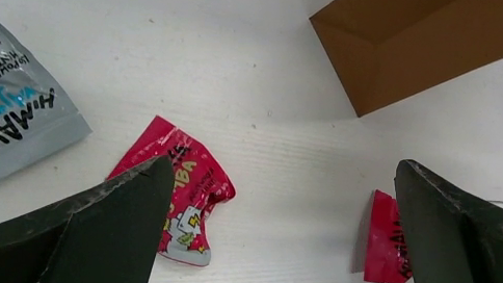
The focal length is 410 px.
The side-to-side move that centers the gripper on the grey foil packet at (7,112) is 18.8 cm to the left.
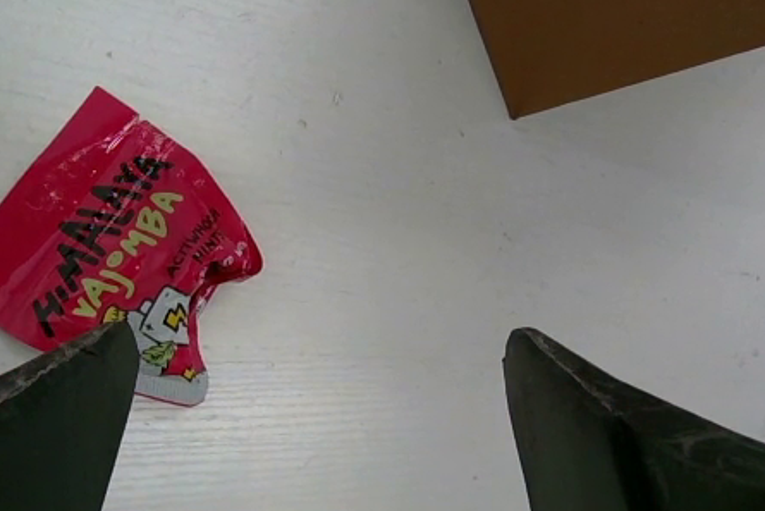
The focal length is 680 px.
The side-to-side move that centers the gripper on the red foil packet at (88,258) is 8.3 cm to the left.
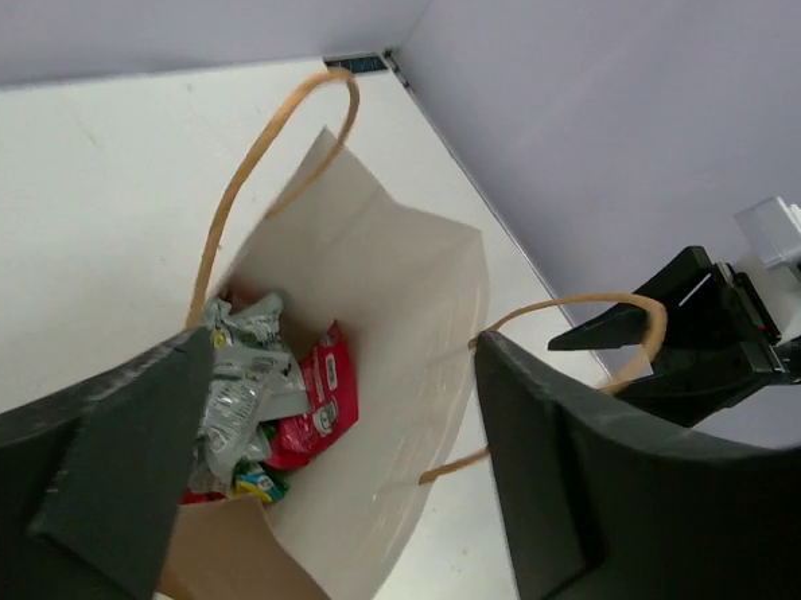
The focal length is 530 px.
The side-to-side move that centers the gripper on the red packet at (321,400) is 2.5 cm to the left.
